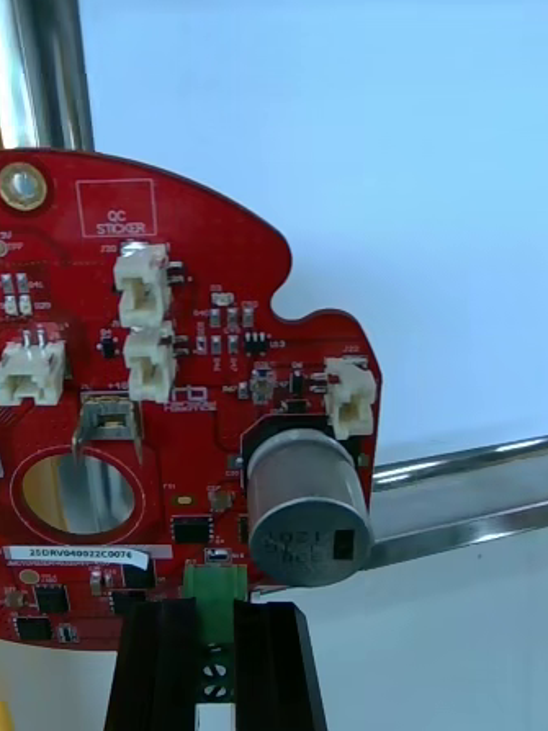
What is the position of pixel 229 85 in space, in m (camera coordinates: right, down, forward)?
(-0.016, -0.102, 0.227)

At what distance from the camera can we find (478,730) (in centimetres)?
33.5

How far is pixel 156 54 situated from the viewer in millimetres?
218

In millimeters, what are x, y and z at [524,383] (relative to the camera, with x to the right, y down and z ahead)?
(110, 7, 295)

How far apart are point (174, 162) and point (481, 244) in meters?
0.133

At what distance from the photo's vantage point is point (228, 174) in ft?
0.770

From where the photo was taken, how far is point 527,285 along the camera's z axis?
28.4 centimetres

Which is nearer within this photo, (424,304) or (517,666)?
(424,304)

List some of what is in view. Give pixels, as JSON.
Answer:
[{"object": "round red circuit board", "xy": [87, 368]}]

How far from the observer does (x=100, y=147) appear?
0.220 meters

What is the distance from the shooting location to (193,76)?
22.3 cm

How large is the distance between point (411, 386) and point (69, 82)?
0.589ft

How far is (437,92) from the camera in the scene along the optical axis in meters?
0.253

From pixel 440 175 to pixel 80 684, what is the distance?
251 mm

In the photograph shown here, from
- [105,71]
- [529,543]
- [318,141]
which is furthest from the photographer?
[529,543]

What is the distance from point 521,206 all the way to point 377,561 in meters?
0.157

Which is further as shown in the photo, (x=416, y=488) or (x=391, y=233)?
(x=416, y=488)

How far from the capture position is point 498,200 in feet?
0.889
